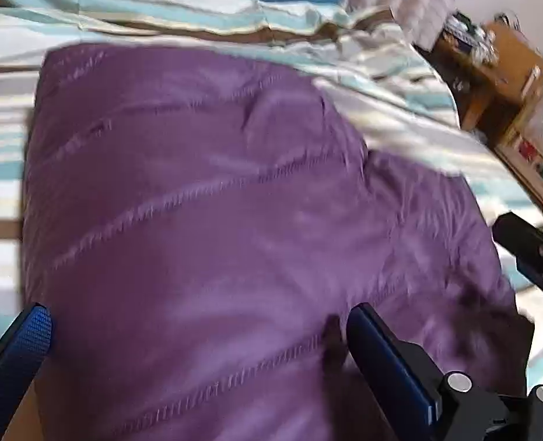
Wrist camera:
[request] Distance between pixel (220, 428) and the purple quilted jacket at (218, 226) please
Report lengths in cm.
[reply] 6.2 centimeters.
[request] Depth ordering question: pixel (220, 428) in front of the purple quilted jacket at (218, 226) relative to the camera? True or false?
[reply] True.
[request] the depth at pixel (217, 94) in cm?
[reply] 16.5 centimeters.
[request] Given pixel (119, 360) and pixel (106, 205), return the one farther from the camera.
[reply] Pixel (106, 205).
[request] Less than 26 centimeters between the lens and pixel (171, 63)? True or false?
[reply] True.
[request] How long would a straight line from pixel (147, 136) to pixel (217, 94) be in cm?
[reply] 4.8 centimeters.
